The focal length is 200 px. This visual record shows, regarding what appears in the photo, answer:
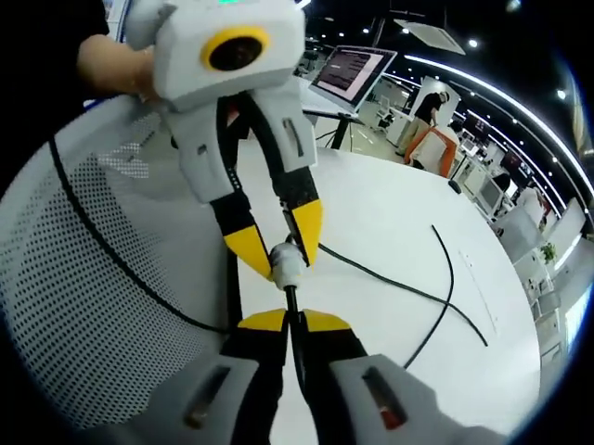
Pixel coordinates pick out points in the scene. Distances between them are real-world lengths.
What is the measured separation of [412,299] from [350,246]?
5.96 inches

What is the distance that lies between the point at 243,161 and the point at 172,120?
37.2 centimetres

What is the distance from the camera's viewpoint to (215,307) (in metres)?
0.216

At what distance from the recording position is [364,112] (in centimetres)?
426.0

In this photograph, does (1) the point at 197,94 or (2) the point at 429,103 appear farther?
(2) the point at 429,103

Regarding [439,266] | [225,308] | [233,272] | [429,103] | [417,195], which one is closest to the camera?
[225,308]

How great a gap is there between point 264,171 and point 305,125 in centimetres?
33.7

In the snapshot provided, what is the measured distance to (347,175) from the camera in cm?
51.1

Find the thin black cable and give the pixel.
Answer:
[290, 298]

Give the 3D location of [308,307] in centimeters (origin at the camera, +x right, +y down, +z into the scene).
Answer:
(1.4, 10.8, 24.1)

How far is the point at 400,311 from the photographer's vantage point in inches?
10.30

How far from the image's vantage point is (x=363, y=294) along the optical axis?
0.892ft

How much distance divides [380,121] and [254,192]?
4.709m

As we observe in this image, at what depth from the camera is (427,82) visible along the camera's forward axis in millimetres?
3406

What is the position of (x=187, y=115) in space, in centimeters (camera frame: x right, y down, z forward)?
(-6.3, -6.3, 8.6)

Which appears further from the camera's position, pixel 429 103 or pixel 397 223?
pixel 429 103

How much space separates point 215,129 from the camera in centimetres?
9.5

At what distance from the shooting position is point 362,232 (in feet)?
1.208
